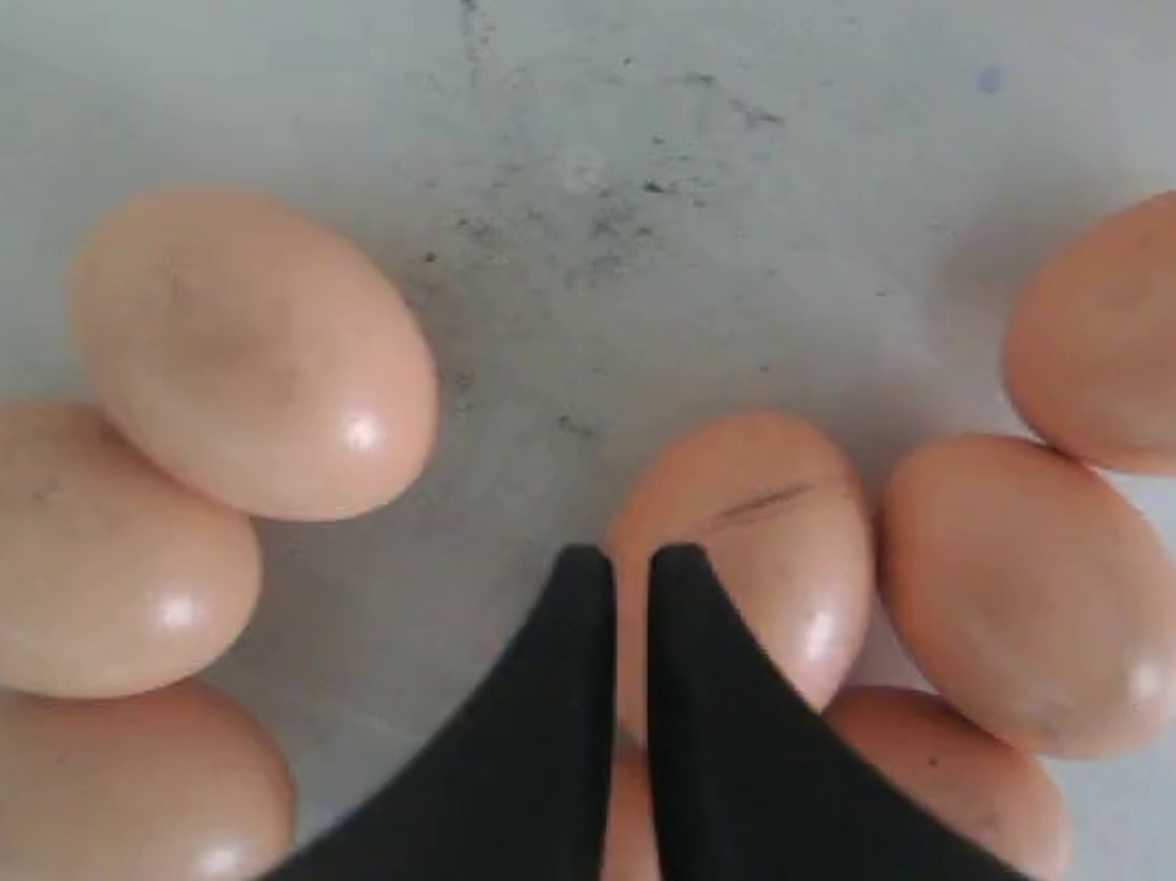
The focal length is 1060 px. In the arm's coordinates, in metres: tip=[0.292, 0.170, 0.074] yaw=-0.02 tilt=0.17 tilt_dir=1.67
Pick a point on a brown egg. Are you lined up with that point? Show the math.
Brown egg: pixel (1034, 594)
Where the gripper would land: (640, 495)
Offset right in the picture ≈ 0.056 m
Offset up in the picture ≈ -0.009 m
Picture right, in the arm's axes = (cos(yaw), sin(yaw)) = (cos(-0.02), sin(-0.02)) = (1.000, -0.020)
Picture up, in the arm's axes = (-sin(yaw), cos(yaw)) = (0.020, 1.000)
Move = offset right × picture right + offset up × picture up = 0.056 × (1.000, -0.020) + (-0.009) × (0.020, 1.000) = (0.056, -0.010) m
New position = tip + move = (0.292, 0.170) + (0.056, -0.010) = (0.348, 0.160) m
Distance to move = √(0.056² + (-0.010)²) = 0.057 m
Lined up (within 0.02 m)? 0.057 ≥ 0.02, so no
